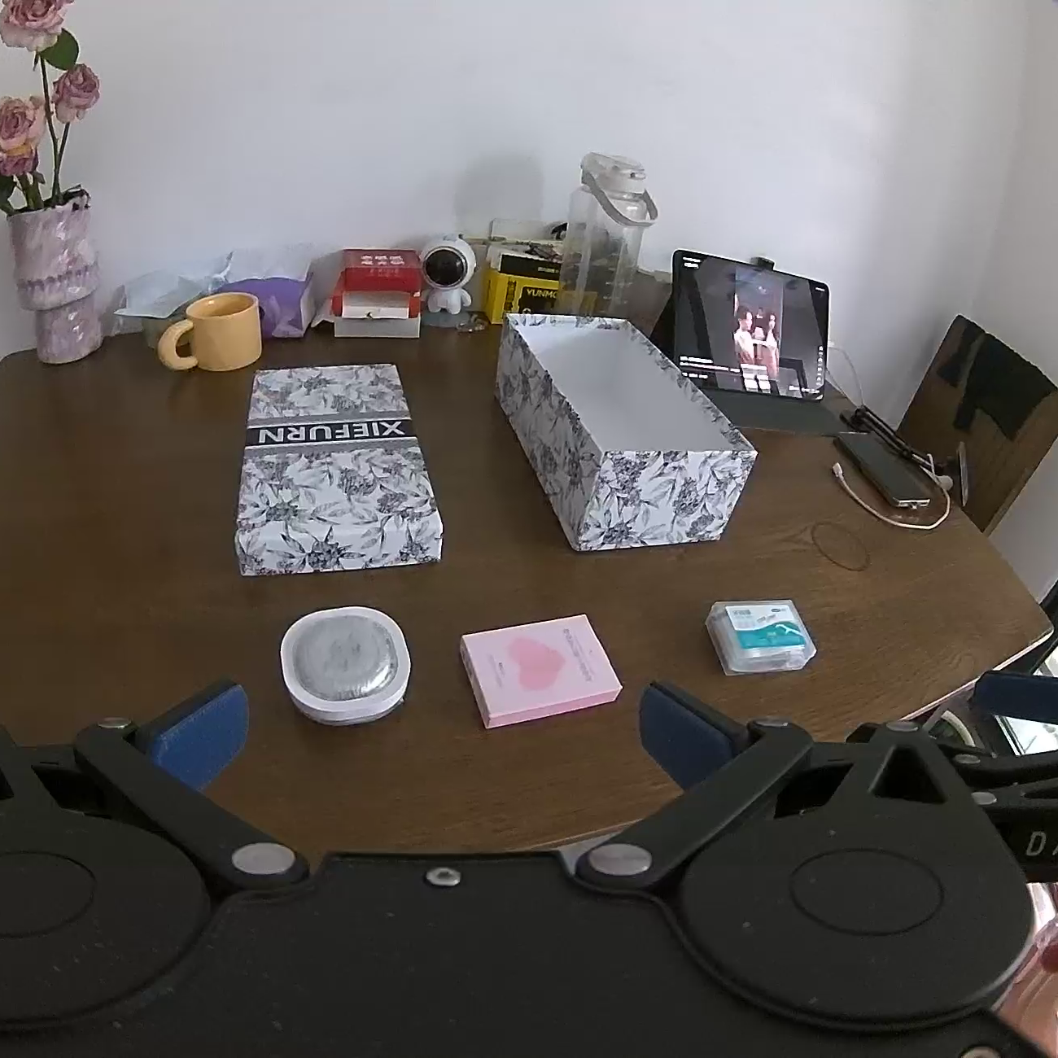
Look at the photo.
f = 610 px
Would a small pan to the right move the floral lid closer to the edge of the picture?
Yes
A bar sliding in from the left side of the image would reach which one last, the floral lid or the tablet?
The tablet
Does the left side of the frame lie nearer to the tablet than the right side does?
No
